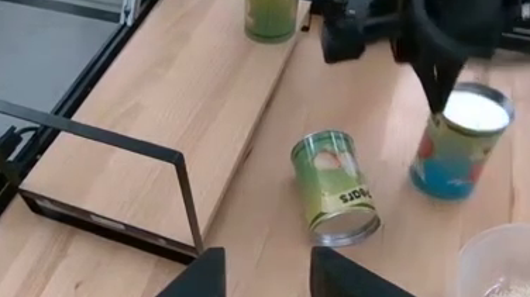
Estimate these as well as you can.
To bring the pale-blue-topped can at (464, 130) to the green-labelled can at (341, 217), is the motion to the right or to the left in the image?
left
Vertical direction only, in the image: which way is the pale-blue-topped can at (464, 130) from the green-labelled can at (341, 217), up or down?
up
